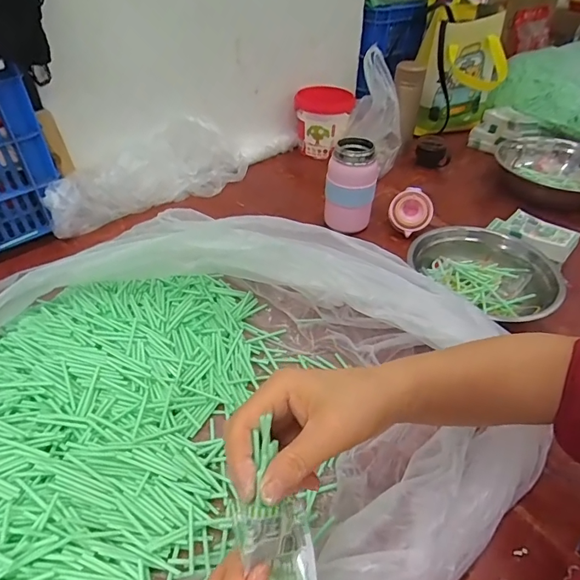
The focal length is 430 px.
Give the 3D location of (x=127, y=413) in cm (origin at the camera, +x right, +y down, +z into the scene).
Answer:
(-17.4, 13.2, 46.5)

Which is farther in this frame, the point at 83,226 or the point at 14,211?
the point at 83,226

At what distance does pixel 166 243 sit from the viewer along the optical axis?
0.533 metres

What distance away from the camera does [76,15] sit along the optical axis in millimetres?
697

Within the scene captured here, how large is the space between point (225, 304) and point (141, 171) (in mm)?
326

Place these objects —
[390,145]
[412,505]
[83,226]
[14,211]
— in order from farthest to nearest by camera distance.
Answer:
[390,145], [83,226], [14,211], [412,505]

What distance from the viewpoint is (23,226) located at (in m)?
0.701

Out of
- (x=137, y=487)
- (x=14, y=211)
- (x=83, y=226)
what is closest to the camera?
(x=137, y=487)

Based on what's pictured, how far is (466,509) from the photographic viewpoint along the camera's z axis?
388 millimetres

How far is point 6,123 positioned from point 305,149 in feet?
1.963

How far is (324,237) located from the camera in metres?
0.572

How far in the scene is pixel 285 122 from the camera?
101.3 cm

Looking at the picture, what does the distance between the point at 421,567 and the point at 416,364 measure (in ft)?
0.533

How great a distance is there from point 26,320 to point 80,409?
16.3cm

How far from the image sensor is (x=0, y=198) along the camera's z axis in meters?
0.659

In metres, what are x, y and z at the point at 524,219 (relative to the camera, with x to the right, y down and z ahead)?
(0.391, -0.118, 0.725)

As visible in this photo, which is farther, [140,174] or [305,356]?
[140,174]

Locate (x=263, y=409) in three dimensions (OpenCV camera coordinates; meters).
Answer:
(-0.017, 0.078, 0.283)

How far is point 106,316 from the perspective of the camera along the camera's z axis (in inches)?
21.36

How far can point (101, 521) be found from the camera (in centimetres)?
38.9

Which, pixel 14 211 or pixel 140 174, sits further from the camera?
pixel 140 174

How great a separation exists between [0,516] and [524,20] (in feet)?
7.632

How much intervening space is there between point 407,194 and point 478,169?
300 mm
